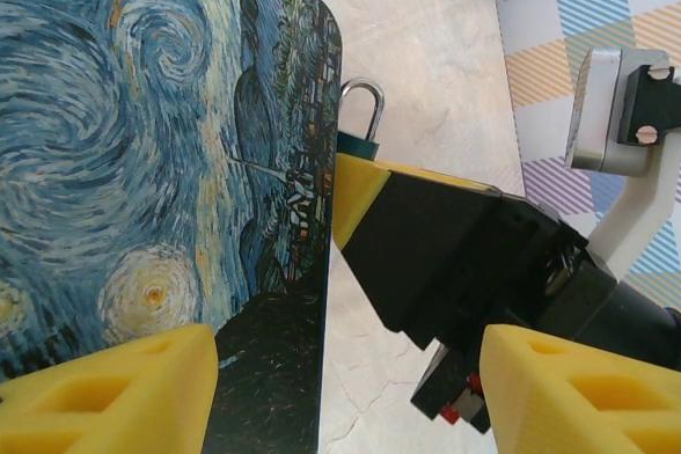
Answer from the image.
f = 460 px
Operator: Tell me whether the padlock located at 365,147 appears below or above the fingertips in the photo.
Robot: above
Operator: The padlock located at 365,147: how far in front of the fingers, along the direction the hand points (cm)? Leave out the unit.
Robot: 10.5
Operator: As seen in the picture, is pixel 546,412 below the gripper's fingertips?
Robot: yes
